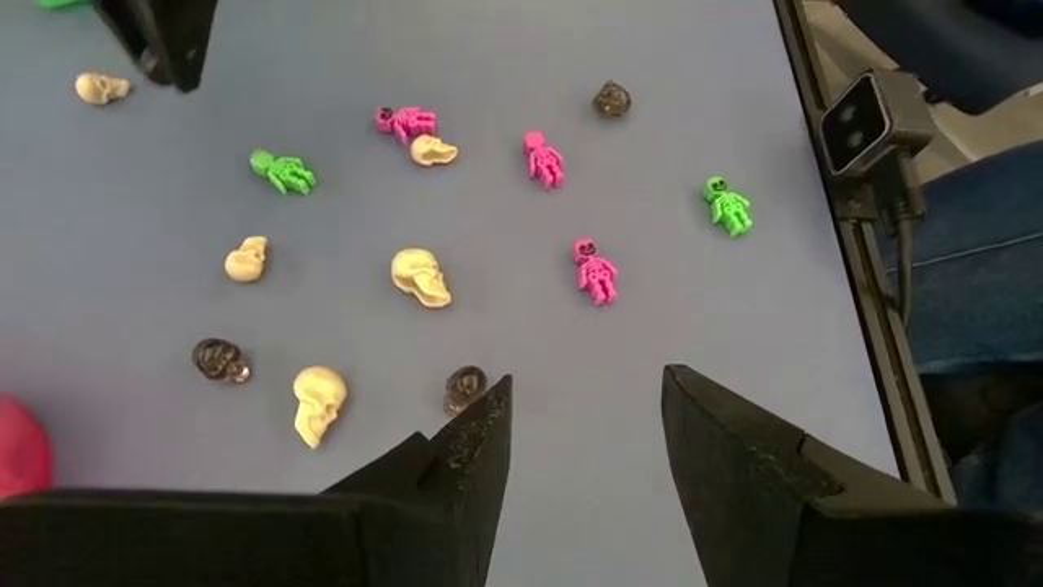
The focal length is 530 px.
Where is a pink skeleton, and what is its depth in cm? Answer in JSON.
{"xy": [595, 271], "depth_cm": 26.5}
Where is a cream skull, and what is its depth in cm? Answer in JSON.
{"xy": [320, 388], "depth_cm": 22.7}
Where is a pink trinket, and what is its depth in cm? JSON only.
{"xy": [411, 121], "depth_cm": 29.8}
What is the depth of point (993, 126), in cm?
115.8
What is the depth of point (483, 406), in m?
0.084
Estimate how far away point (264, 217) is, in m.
0.277
